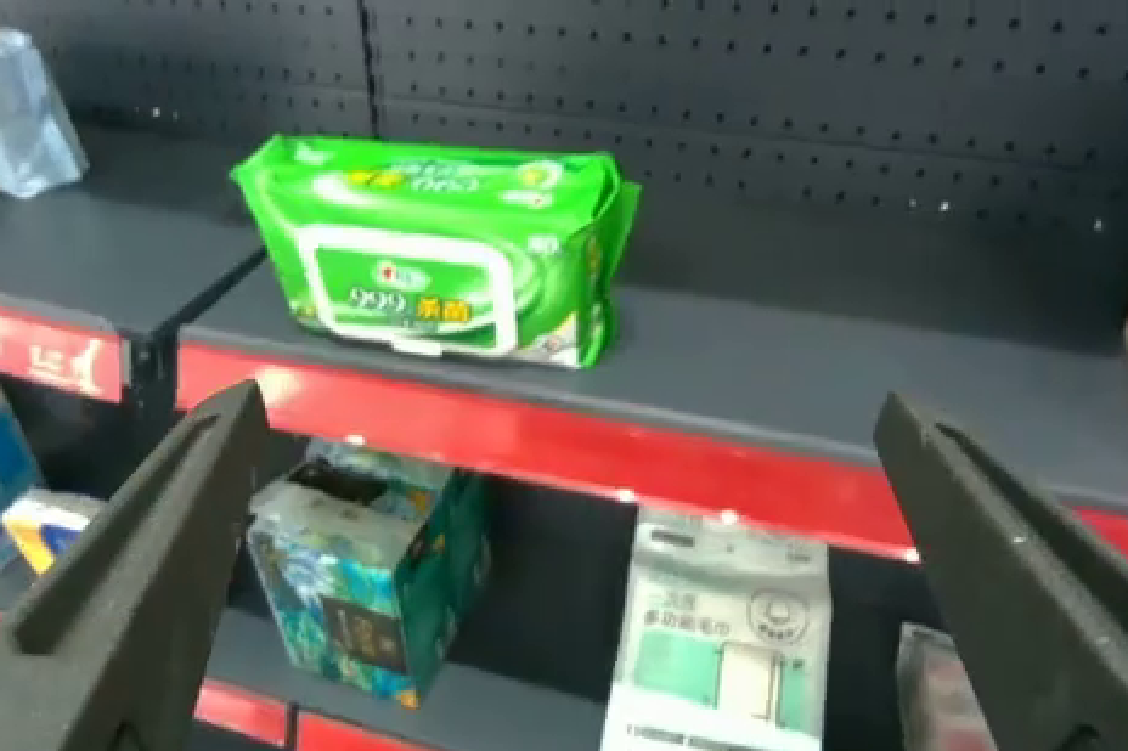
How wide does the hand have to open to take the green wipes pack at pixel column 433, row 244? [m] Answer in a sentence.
From the image, the width of the green wipes pack at pixel column 433, row 244 is estimated at 0.109 m.
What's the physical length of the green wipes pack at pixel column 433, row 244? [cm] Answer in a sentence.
The object referred to as the green wipes pack at pixel column 433, row 244 is roughly 18.2 cm long.
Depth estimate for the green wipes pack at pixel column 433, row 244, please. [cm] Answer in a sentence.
Relative to the camera, the green wipes pack at pixel column 433, row 244 sits at a depth of 38.3 cm.
